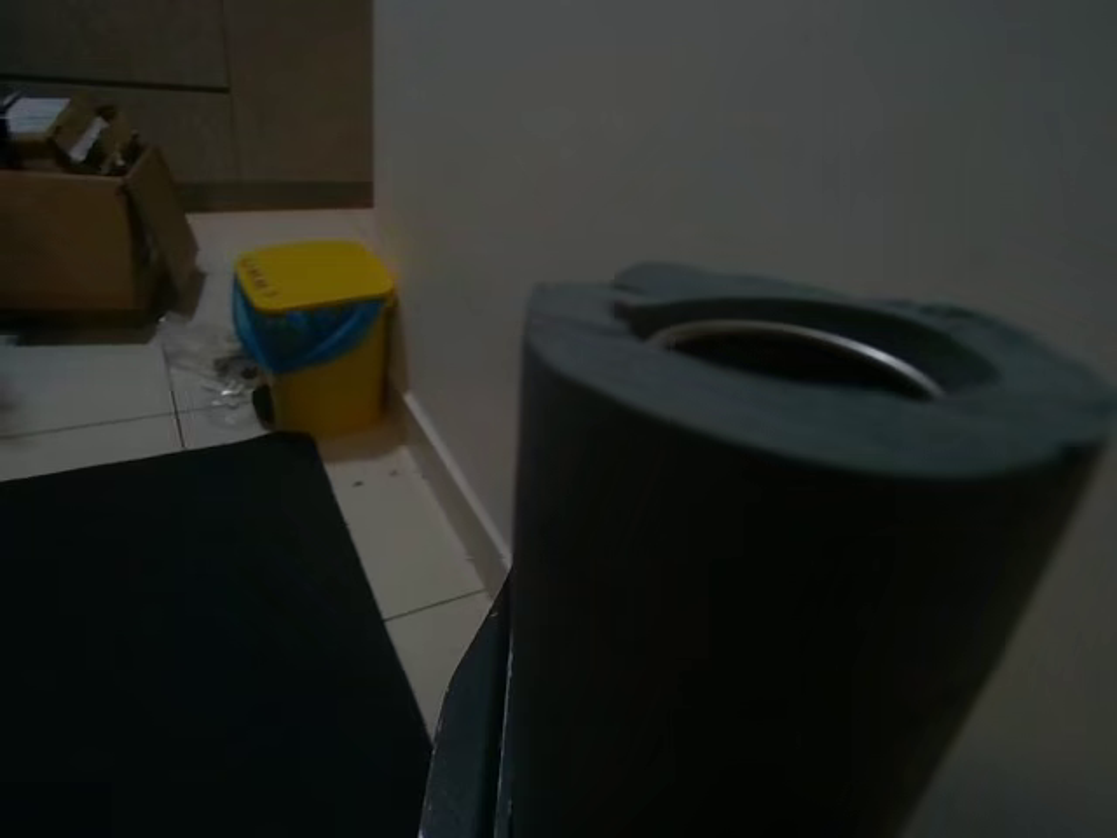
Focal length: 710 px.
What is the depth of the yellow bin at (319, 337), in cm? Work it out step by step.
True span ≈ 22.7 cm
Endpoints: (238, 337), (390, 337)
Apparent span = 390 - 238 = 152 px
Depth = focal length × true span / apparent span = 710 × 22.7 / 152 = 106.0 cm
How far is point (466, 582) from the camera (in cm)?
97.5
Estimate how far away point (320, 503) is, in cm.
104.6
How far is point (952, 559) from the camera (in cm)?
11.2
